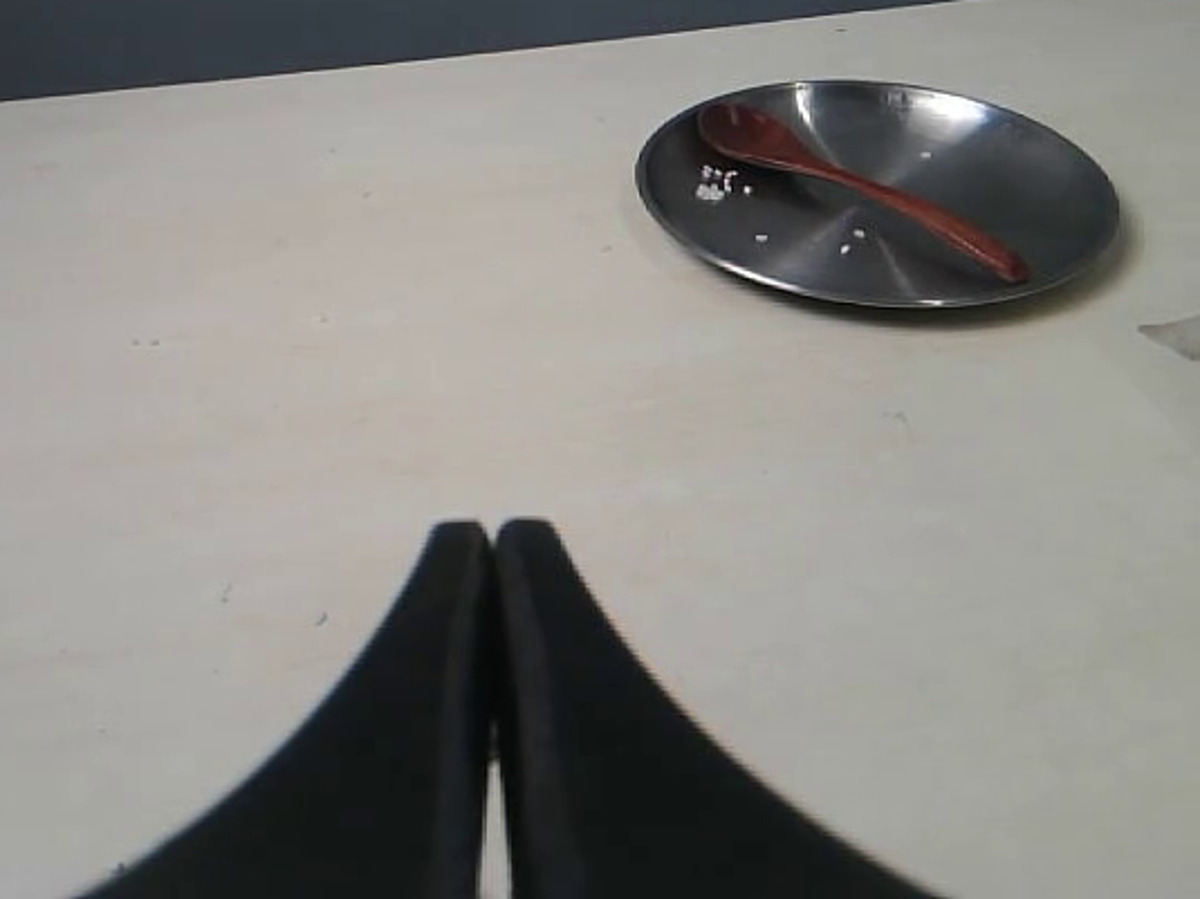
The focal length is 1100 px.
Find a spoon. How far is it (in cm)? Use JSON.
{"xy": [739, 131], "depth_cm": 52.8}
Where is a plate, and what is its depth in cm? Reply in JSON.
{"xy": [788, 232], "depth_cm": 47.3}
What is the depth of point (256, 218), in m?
0.51
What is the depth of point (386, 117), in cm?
59.6
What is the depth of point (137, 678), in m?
0.31
